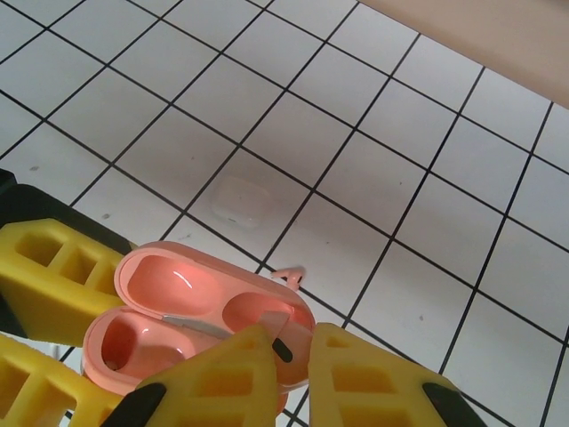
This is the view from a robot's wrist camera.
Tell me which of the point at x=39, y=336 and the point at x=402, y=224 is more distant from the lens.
point at x=402, y=224

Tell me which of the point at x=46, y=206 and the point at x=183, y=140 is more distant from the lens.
point at x=183, y=140

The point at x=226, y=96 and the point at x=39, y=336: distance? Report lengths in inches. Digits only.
14.3

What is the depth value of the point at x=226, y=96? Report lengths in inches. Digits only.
16.8

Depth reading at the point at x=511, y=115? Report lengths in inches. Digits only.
17.8

